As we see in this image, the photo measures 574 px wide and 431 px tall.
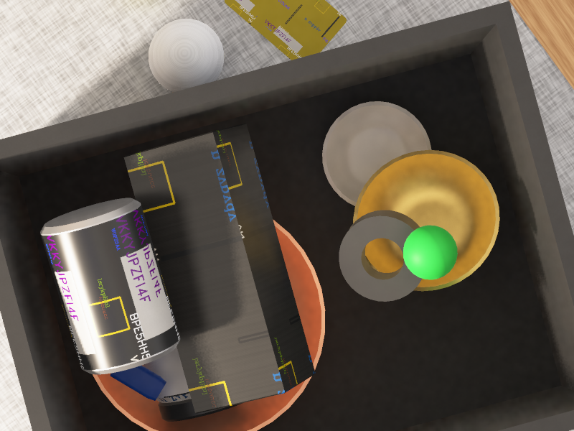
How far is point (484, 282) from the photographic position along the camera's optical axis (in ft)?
5.68

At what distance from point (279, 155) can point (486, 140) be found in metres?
0.17

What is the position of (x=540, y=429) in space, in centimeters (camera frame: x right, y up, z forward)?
(17.7, -14.9, 151.3)

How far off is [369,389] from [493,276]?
0.13 meters

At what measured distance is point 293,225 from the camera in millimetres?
1734

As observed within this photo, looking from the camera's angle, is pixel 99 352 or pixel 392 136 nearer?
pixel 99 352

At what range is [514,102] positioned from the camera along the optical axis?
1.54 meters

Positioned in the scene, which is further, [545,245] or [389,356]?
[389,356]

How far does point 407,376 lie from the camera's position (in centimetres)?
173.1

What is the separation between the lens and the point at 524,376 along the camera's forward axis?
173.1cm

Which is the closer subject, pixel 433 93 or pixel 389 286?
pixel 389 286

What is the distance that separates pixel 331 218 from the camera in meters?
1.73

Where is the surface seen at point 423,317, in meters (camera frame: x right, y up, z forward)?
(0.109, -0.081, 1.732)

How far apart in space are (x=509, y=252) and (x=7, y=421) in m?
0.42

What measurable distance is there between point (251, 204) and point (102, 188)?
198 millimetres

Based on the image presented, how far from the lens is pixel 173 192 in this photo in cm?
155.9

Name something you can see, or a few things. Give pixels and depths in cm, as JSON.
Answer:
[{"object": "ball", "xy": [185, 54], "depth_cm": 168.0}]

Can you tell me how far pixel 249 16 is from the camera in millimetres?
1740
